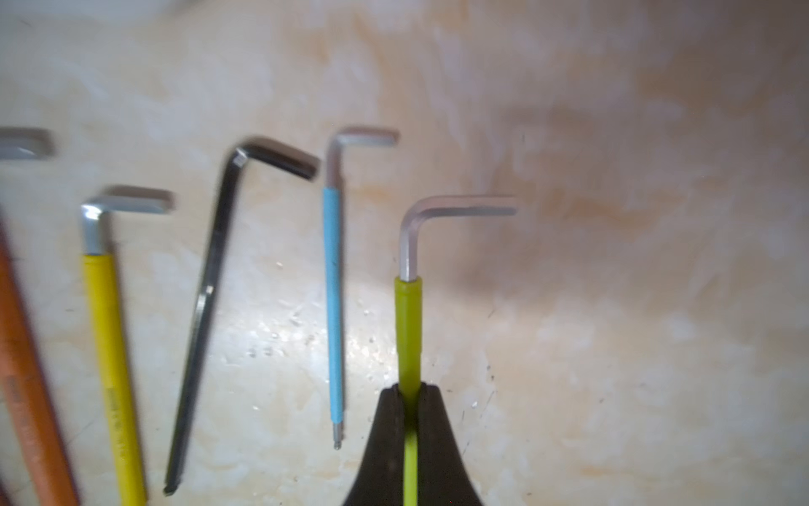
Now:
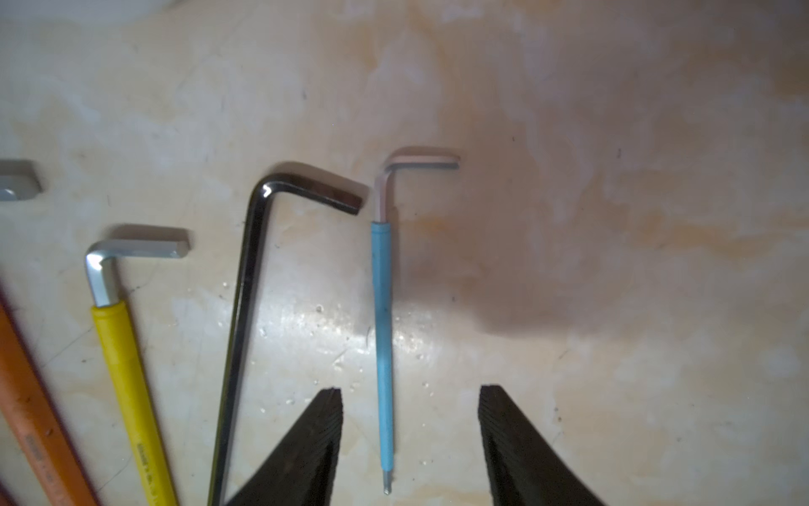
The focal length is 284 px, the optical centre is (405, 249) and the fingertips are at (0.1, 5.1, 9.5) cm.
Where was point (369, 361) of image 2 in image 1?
[321, 315]
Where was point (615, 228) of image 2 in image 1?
[526, 200]
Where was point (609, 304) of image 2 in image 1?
[527, 268]
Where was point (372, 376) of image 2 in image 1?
[324, 329]
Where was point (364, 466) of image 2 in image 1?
[317, 422]
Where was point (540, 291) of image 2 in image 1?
[467, 254]
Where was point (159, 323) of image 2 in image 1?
[139, 276]
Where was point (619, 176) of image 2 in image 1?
[525, 156]
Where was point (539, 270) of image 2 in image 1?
[465, 235]
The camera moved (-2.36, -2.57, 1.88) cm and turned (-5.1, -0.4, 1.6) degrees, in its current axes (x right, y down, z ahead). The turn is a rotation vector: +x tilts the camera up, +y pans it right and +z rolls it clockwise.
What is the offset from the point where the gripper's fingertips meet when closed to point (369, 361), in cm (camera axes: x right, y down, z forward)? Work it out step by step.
In image 1: (321, 315)
Lens distortion: small
With the camera's turn undone = (321, 315) rotated by (5.1, 0.4, -1.6) degrees = (326, 291)
Parallax in y = 291 - 361 = -70 px
Pixels from centre = 291 - 249 = 42 px
Depth = (focal length * move down - pixels from centre * move ahead) / parallax = (284 * (-2.57) - 42 * 1.88) / (-70) = (-729.88 - 78.96) / (-70) = -808.84 / (-70) = 11.6 cm
Right of the camera: about -1.5 cm
Down from the camera: about 4.3 cm
From the fingertips = (right, down, depth) - fingertips = (-1.5, 4.3, 11.6) - (0.1, 5.1, 9.5) = (-1.6, -0.8, 2.1) cm
Is that point where the fingertips would close? no
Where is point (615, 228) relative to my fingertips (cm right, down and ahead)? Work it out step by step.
In image 1: (526, 200)
Lens distortion: small
With the camera's turn undone = (526, 200) rotated by (5.1, 0.4, -1.6) degrees = (529, 170)
Parallax in x = 529 - 615 = -86 px
Pixels from centre = 529 - 405 = 124 px
Depth = (focal length * move right - pixels from centre * move ahead) / parallax = (284 * (-2.36) - 124 * 1.88) / (-86) = (-670.24 - 233.12) / (-86) = -903.36 / (-86) = 10.5 cm
Right of the camera = (x - centre x) * depth / focal length = (615 - 405) * 10.5 / 284 = 7.8 cm
Down from the camera = (y - centre y) * depth / focal length = (228 - 249) * 10.5 / 284 = -0.8 cm
From the fingertips = (right, down, depth) - fingertips = (7.8, -0.8, 10.5) - (0.1, 5.1, 9.5) = (7.7, -5.9, 1.0) cm
Is that point where the fingertips would close? no
